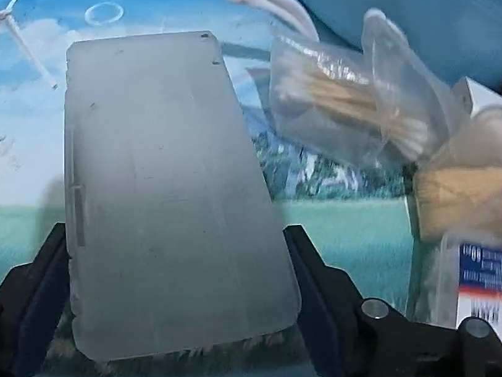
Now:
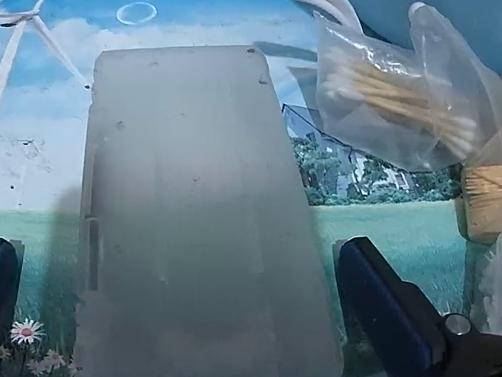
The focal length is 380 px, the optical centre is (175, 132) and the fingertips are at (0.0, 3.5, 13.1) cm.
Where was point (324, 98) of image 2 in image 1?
[276, 100]
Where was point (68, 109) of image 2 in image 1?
[36, 108]
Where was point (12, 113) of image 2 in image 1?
out of view
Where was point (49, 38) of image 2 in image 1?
[20, 38]
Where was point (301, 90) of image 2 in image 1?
[257, 90]
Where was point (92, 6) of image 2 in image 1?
[62, 6]
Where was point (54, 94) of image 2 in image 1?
[23, 94]
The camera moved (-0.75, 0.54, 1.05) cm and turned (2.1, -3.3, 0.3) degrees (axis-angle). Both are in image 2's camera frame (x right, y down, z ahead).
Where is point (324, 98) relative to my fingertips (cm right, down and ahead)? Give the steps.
Match in image 1: (276, 100)
Lens distortion: too large to triangulate
Depth ≈ 13.6 cm
Right of the camera ≈ 5.6 cm
Down from the camera ≈ -1.3 cm
Offset = (right, down, depth) - fingertips = (5.6, -1.3, 13.6) - (0.0, 3.5, 13.1) = (5.6, -4.8, 0.5) cm
Would the fingertips close on that exact spot? no
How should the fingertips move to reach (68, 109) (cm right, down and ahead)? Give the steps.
Match in image 1: (36, 108)
Lens distortion: small
Without the rotation = (36, 108) rotated by (-2.1, 3.3, -0.3) degrees = (60, 123)
Shift in y = 123 - 109 = 14 px
Pixels from centre = 123 - 132 = -9 px
Depth = (focal length × move down - pixels from centre × move ahead) / shift = (380 × 0.54 - (-9) × 1.05) / 14 = (205.2 - (-9.45)) / 14 = 214.65 / 14 = 15.3 cm
Right of the camera = (x - centre x) × depth / focal length = (68 - 175) × 15.3 / 380 = -4.3 cm
Down from the camera = (y - centre y) × depth / focal length = (109 - 132) × 15.3 / 380 = -0.9 cm
Offset = (right, down, depth) - fingertips = (-4.3, -0.9, 15.3) - (0.0, 3.5, 13.1) = (-4.3, -4.4, 2.2) cm
Would the fingertips close on that exact spot? no
